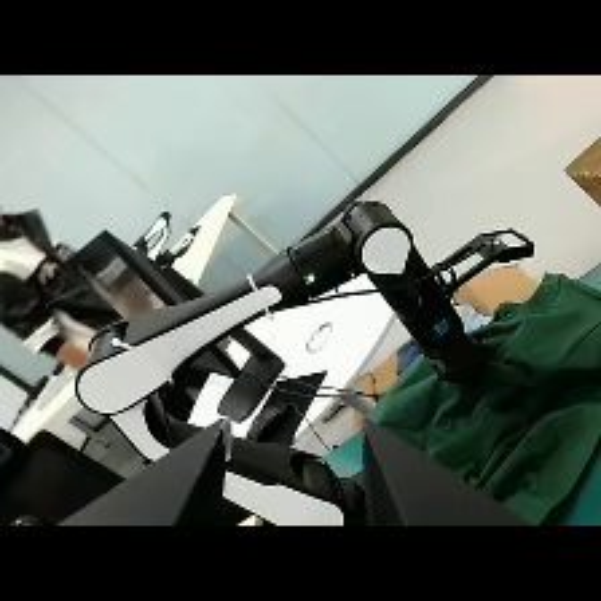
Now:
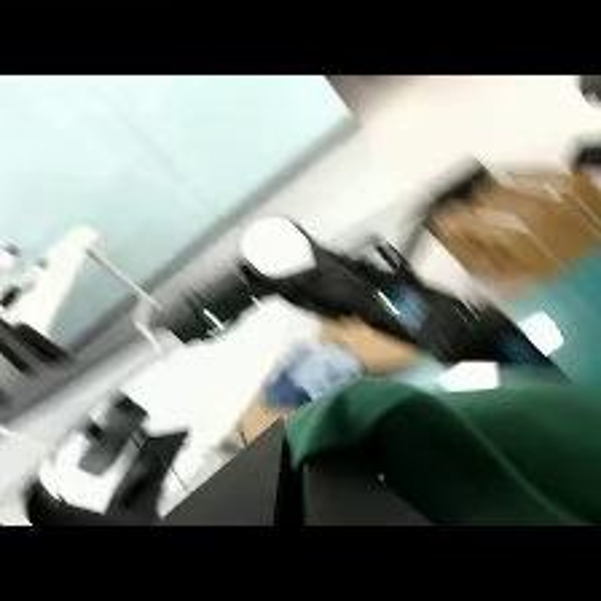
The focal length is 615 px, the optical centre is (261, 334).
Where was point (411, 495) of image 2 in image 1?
moved
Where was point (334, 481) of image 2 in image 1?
on the gripper
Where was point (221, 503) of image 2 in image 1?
on the gripper
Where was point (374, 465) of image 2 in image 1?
moved
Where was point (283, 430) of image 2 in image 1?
on the gripper
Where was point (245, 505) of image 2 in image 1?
on the gripper
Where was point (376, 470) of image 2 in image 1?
moved
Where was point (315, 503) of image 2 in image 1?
on the gripper
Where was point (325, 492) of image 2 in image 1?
on the gripper
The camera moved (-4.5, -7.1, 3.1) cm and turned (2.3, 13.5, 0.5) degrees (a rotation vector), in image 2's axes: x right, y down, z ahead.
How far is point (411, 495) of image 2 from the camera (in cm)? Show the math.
Same point in image 1: it moved, so can't triangulate
Depth ~ 12.3 cm
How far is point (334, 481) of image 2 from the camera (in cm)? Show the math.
Same point in image 1: it moves with the camera, so can't triangulate
Depth ~ 12.2 cm
